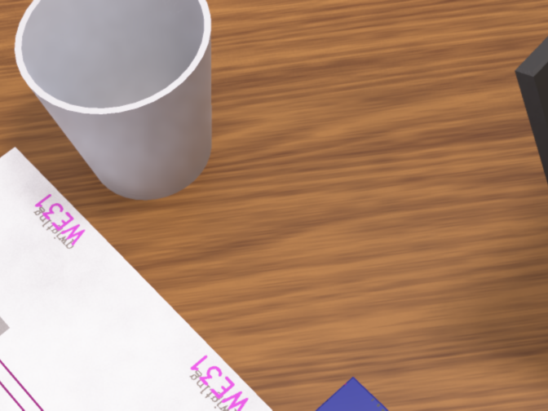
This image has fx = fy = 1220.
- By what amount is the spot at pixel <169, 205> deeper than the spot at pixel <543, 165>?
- ~18 cm
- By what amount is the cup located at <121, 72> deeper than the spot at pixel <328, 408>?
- ~16 cm
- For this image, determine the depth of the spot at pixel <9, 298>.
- ~60 cm
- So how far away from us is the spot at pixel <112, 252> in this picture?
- ~61 cm
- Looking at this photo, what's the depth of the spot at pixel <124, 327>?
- ~58 cm
